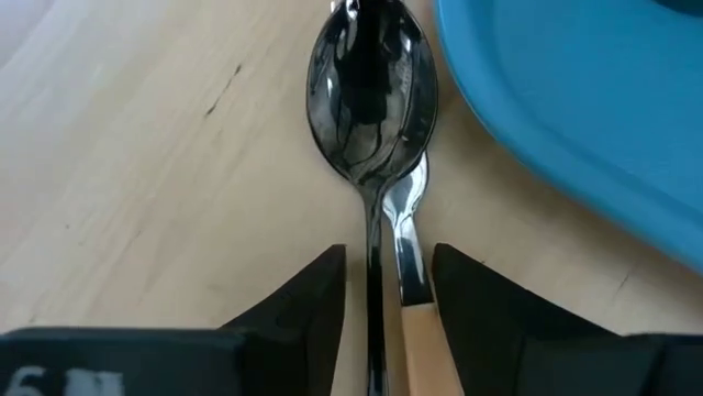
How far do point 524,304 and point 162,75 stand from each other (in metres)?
0.124

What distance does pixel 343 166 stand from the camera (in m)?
0.109

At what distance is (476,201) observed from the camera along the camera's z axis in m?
0.111

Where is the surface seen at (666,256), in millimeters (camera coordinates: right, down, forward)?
(96, 17, 108)

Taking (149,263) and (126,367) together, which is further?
(149,263)

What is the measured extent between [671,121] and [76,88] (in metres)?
0.193

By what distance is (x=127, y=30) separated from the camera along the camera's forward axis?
11.9 cm

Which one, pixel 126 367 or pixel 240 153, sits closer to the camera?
pixel 126 367

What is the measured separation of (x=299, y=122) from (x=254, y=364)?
8.8cm

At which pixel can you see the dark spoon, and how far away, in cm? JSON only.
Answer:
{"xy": [374, 99], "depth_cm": 10.8}

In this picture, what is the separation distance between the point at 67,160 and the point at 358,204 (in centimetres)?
9.6

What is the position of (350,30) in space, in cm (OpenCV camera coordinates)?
(-0.1, -5.3, 10.9)

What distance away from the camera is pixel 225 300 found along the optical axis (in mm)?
109

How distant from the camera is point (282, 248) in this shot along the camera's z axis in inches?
4.35

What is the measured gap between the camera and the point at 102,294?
0.110m

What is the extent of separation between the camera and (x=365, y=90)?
10.8 cm

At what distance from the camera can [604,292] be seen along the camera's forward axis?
0.107 metres

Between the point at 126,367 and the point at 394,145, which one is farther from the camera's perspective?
the point at 394,145
